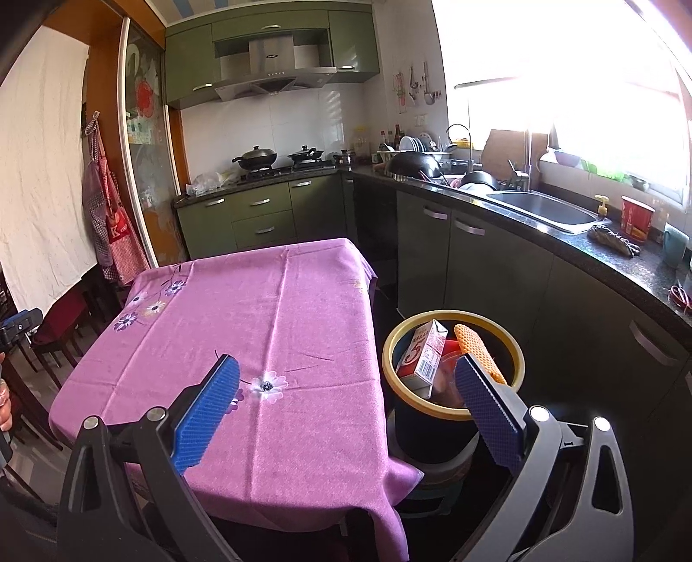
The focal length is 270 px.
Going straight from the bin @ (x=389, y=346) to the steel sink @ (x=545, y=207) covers 0.89 m.
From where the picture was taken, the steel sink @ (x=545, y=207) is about 0.77 m away.
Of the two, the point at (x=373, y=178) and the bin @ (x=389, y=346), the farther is the point at (x=373, y=178).
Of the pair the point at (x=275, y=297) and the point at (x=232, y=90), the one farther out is the point at (x=232, y=90).
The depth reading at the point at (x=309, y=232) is 2.05 m.
